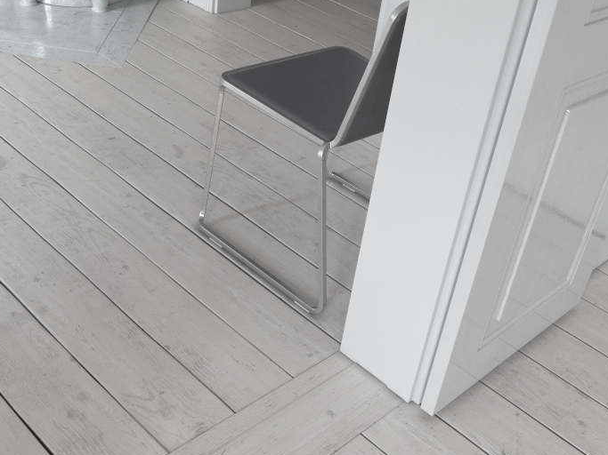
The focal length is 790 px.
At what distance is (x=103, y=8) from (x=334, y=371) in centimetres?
239

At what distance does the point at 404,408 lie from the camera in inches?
69.0

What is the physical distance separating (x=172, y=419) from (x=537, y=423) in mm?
808

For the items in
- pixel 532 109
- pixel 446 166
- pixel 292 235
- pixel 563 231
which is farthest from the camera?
pixel 292 235

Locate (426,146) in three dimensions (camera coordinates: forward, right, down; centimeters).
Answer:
(150, 23, -16)

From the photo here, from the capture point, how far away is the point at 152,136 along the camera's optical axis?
8.75ft

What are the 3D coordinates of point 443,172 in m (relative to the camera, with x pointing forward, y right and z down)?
(1.49, 0.26, -0.10)

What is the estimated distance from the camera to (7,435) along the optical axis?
1.56m

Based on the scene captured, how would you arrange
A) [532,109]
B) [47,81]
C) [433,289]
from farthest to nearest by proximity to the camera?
[47,81]
[433,289]
[532,109]

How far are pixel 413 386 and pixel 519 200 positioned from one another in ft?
1.67

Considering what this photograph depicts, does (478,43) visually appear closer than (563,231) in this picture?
Yes

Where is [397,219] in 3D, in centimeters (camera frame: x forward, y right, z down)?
(161, 19, -2)

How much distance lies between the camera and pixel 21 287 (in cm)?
193

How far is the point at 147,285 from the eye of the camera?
2.00 m

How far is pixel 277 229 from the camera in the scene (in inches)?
90.1

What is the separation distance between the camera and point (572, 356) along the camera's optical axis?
77.6 inches

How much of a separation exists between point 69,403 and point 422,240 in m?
0.80

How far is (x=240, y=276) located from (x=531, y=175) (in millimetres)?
886

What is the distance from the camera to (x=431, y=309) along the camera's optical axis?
162cm

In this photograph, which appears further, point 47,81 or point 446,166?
point 47,81

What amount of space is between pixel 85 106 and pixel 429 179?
65.7 inches

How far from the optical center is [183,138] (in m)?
2.68
